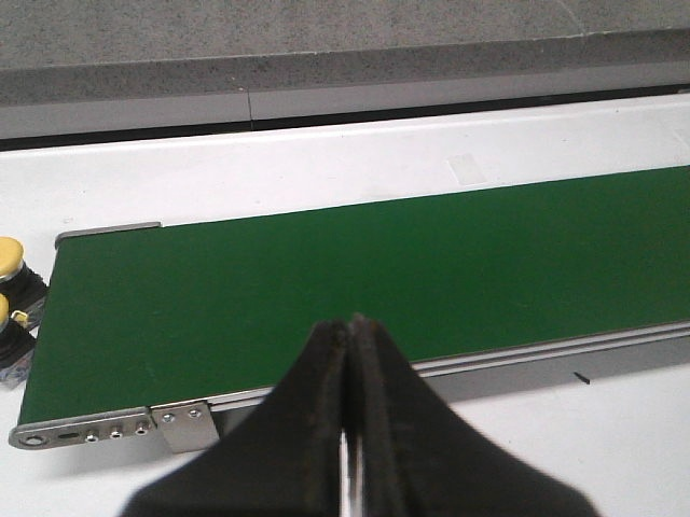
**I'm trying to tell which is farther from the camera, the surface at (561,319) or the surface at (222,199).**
the surface at (222,199)

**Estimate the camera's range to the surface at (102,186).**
The depth is 54.5 centimeters.

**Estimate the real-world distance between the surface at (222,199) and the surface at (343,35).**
It's about 21.9 centimeters.

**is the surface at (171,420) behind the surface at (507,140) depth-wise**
No.

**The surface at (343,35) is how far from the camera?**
I'd say 56.8 centimeters.

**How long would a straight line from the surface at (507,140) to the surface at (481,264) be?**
Close to 26.1 centimeters.

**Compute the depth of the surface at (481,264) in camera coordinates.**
It's roughly 40.2 centimeters from the lens.

